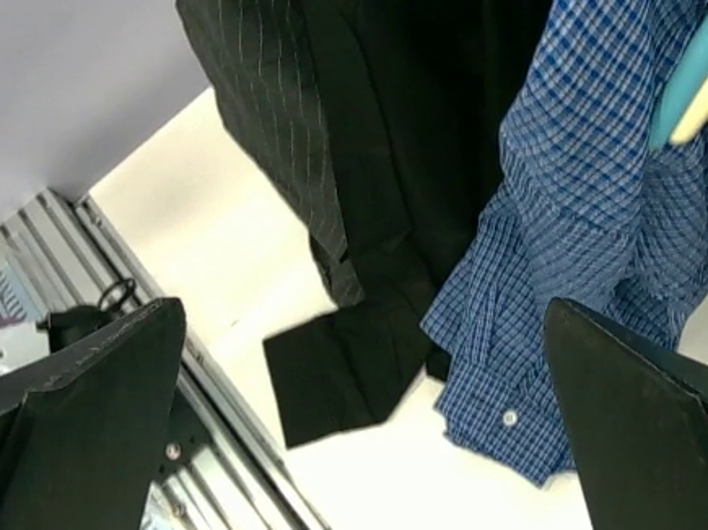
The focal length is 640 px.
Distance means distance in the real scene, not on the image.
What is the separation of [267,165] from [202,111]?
0.32 meters

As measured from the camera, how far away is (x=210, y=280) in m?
0.71

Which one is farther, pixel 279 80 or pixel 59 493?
pixel 279 80

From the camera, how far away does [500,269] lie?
0.54m

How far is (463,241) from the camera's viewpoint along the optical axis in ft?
1.80

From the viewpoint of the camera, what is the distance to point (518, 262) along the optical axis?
53.7cm

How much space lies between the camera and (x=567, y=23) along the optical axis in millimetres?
210

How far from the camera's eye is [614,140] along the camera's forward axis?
0.24 m

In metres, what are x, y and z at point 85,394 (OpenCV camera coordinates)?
(-0.041, 0.020, 0.100)

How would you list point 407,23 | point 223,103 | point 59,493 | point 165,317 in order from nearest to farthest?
point 59,493, point 165,317, point 407,23, point 223,103

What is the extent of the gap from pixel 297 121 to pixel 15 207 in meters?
0.54

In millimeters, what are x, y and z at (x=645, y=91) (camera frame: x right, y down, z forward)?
(108, -64, 230)

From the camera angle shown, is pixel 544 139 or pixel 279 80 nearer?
pixel 544 139

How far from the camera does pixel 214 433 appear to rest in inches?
25.29

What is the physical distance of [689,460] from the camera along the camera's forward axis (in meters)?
0.08

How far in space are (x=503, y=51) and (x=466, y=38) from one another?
0.107ft

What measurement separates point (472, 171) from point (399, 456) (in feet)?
0.87

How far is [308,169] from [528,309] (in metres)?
0.22

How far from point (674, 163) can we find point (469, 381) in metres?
0.33

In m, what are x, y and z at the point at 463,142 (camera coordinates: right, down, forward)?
(0.084, -0.095, 0.487)

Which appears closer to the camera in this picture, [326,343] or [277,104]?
[277,104]

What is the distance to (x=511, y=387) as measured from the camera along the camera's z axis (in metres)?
0.55

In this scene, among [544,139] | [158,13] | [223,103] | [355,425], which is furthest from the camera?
[158,13]
